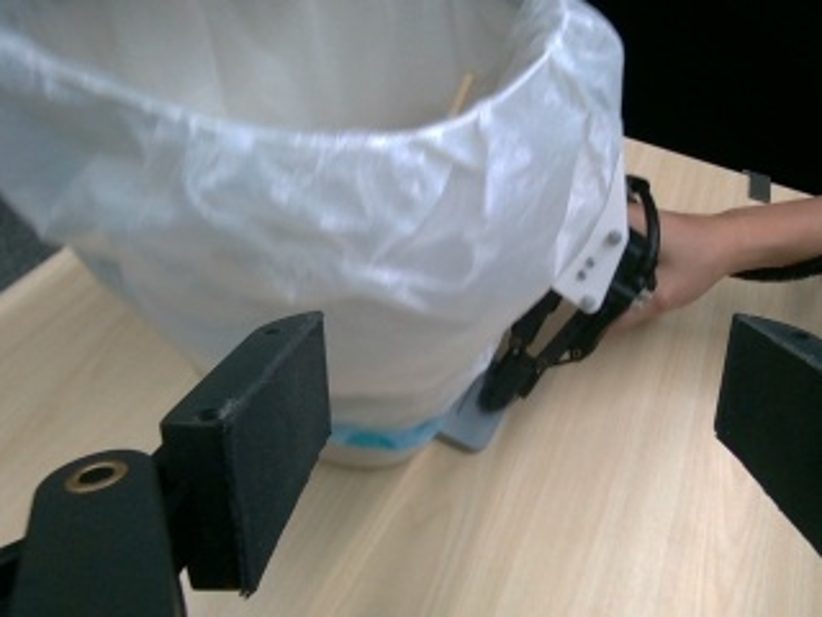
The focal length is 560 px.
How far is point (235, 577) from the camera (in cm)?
7.1
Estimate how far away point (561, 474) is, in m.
0.358
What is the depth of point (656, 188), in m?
0.561
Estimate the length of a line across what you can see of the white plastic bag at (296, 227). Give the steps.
Actual span ≈ 19.7 cm
Endpoints: (34, 227), (594, 227)
Span in pixels = 594 - 34 = 560 px
